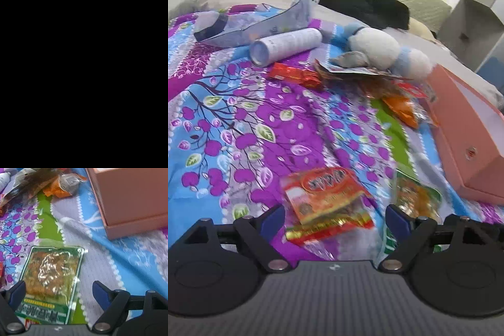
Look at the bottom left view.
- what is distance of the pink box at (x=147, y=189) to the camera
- 16.1 cm
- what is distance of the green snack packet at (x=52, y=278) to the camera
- 21.4 cm
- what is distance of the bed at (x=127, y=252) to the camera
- 20.0 cm
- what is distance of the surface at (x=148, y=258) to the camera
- 19.3 cm
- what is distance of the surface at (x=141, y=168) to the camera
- 13.7 cm
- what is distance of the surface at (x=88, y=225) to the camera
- 26.6 cm
